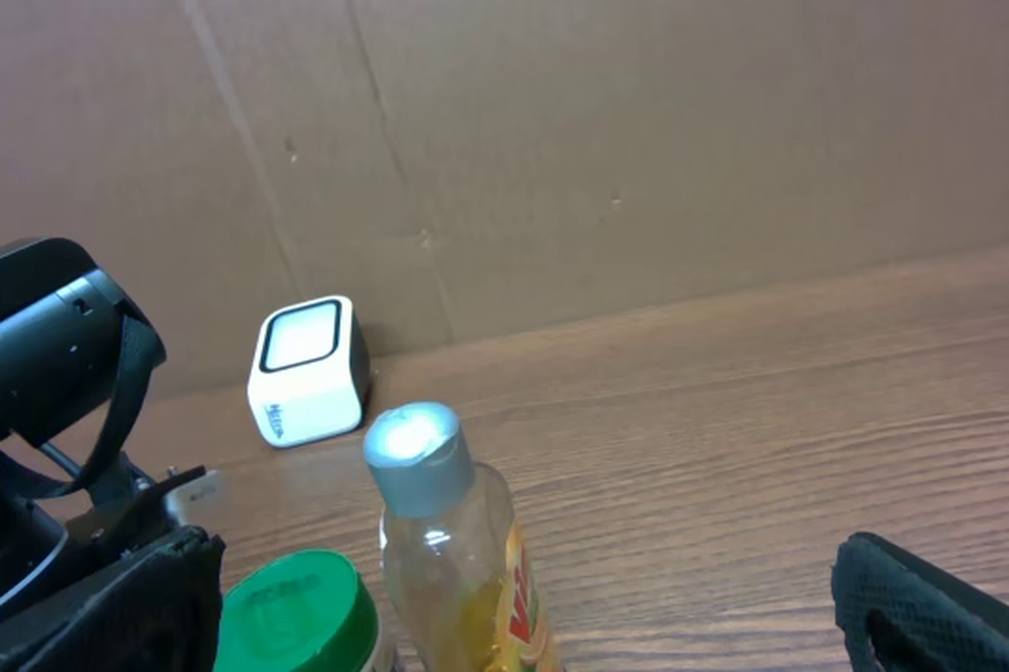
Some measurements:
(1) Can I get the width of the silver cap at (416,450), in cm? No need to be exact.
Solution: around 3cm
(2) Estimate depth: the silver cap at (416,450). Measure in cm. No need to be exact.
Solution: around 18cm
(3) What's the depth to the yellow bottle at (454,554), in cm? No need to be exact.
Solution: around 19cm
